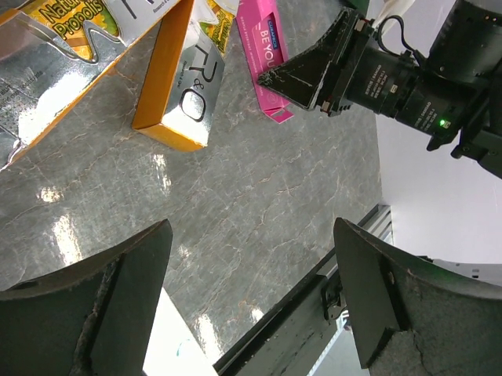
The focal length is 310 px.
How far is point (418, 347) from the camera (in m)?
0.07
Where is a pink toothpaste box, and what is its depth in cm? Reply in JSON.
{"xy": [259, 21], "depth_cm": 34.1}
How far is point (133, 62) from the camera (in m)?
0.25
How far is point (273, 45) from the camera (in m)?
0.36
